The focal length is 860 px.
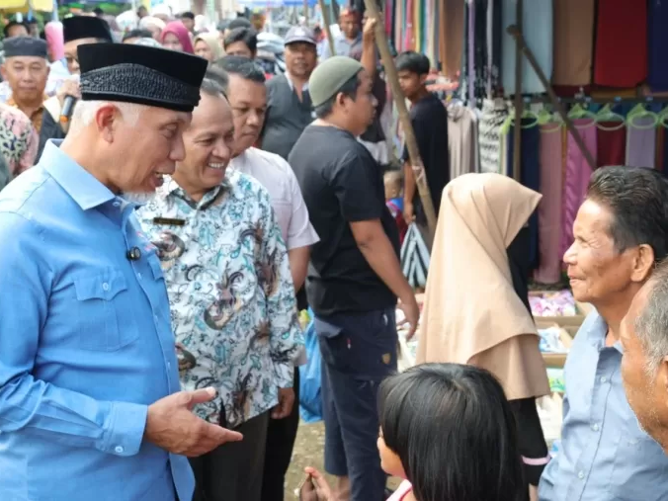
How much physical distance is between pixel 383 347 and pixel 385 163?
4.66m

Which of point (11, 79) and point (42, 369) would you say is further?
point (11, 79)

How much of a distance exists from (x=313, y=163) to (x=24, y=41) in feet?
8.51

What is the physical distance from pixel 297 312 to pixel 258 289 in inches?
13.5

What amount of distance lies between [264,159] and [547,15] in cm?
347

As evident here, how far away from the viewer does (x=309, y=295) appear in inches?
149

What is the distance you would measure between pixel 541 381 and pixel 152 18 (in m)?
11.0

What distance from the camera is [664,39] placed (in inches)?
232

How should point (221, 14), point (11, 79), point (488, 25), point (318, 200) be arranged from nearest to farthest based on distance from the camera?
point (318, 200) < point (11, 79) < point (488, 25) < point (221, 14)

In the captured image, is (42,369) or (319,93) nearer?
(42,369)

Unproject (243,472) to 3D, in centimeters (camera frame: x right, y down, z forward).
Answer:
(-30, 74, 284)

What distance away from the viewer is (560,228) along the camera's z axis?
6564 millimetres

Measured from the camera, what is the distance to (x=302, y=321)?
5.53 metres

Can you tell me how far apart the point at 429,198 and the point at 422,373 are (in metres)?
3.00

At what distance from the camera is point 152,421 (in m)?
1.94

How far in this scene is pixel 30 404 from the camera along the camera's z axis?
72.0 inches

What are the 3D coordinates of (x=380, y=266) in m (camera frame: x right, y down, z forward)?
(0.19, 0.07, 3.52)

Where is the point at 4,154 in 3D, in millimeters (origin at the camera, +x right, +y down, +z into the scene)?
(-1537, -447, 4003)

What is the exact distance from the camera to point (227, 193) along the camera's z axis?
272 centimetres

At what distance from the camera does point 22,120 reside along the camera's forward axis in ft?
13.9

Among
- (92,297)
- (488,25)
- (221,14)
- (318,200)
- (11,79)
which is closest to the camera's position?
(92,297)

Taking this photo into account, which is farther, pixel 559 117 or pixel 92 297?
pixel 559 117

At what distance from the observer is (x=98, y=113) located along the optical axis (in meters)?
1.95
